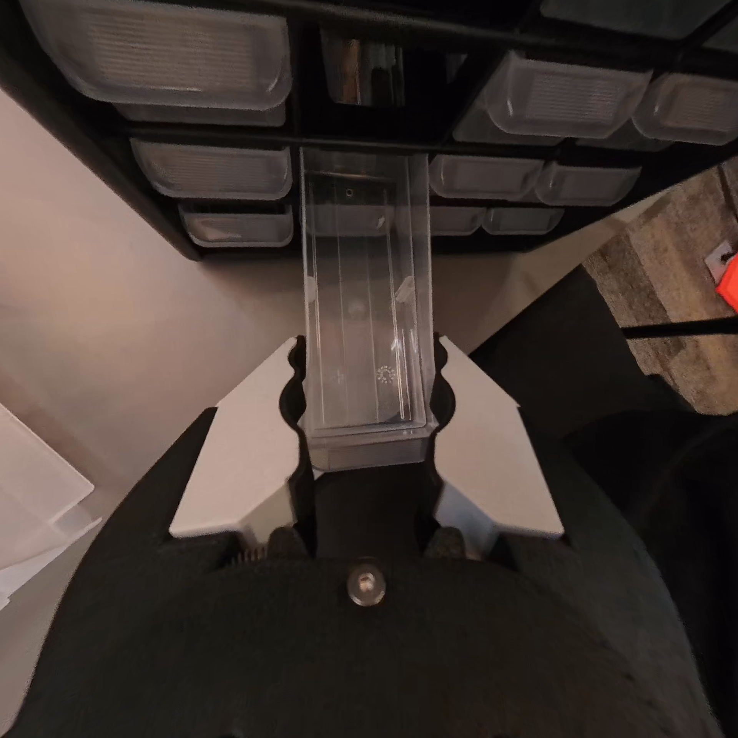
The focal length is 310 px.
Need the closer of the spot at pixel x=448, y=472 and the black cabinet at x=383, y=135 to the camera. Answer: the spot at pixel x=448, y=472
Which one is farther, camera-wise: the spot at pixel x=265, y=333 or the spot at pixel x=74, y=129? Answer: the spot at pixel x=265, y=333
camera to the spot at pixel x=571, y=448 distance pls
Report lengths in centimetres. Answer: ~27.8 cm
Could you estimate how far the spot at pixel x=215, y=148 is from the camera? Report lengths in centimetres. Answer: ~11.6 cm
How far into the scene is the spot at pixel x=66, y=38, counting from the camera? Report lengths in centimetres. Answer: ~7.1 cm
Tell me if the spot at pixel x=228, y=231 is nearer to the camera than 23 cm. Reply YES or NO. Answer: YES
